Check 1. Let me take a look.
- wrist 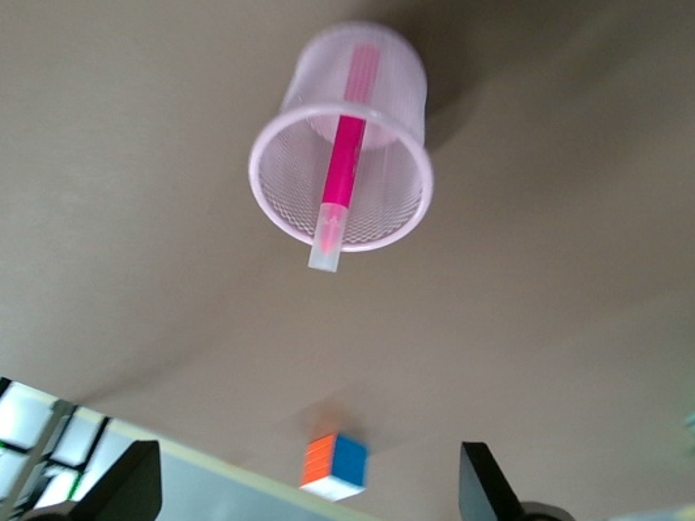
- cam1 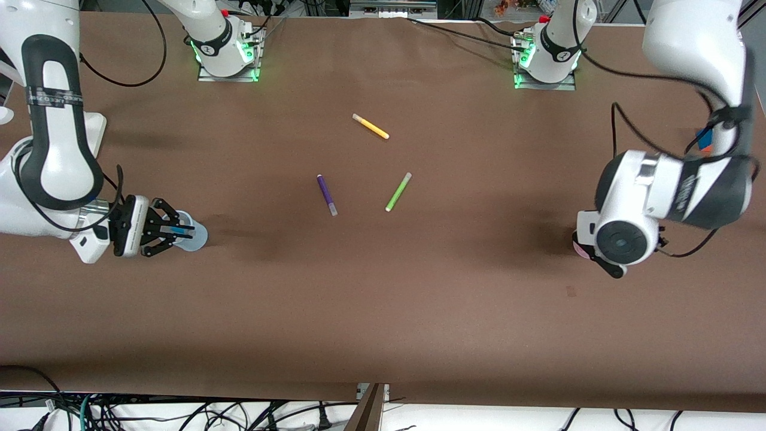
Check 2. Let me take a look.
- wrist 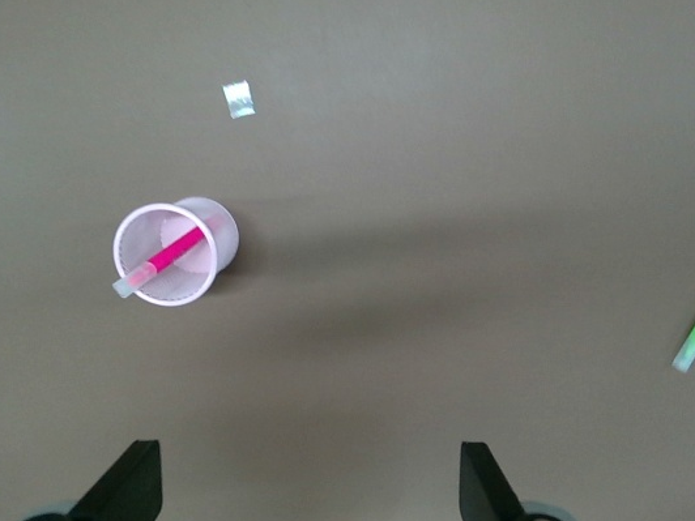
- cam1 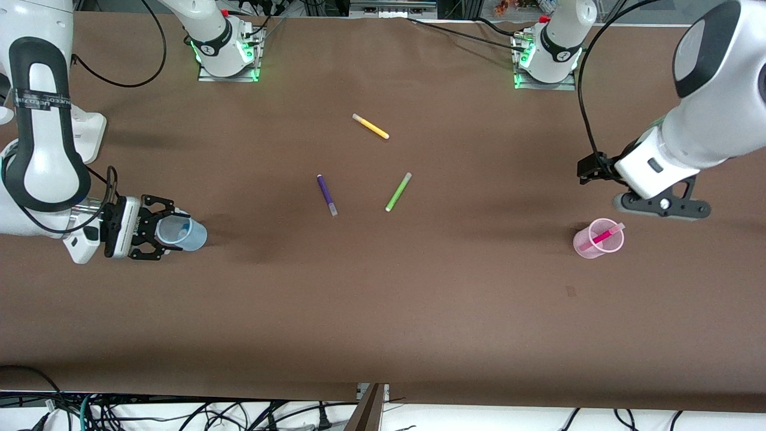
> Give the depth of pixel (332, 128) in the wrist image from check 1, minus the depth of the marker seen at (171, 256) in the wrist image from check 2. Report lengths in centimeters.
-13.2
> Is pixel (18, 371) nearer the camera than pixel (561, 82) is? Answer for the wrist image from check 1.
No.
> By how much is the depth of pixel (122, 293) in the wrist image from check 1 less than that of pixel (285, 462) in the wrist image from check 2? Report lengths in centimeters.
10.0
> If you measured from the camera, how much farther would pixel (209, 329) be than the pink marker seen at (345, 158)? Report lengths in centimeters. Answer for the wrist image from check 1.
25.3
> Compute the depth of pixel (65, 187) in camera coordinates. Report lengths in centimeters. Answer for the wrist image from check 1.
39.2
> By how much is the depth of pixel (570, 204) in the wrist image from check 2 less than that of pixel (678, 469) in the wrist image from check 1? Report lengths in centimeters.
13.8
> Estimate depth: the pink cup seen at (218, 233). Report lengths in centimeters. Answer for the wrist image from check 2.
45.4
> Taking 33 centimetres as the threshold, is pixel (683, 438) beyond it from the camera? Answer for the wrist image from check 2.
Yes.
